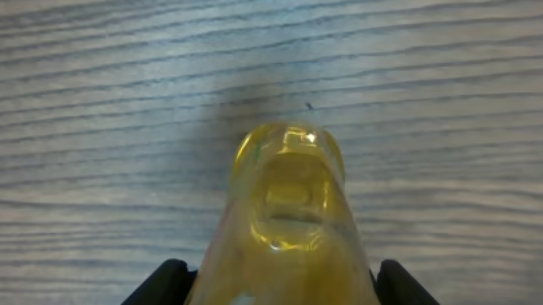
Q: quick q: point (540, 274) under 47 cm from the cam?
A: yes
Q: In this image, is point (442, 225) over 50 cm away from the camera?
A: no
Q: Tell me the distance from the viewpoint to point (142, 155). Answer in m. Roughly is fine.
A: approximately 0.22 m
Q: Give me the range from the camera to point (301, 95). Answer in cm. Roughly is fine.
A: approximately 22 cm
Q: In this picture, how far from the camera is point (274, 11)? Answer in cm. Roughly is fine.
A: approximately 22 cm
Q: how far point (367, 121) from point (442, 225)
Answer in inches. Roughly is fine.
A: approximately 3 in
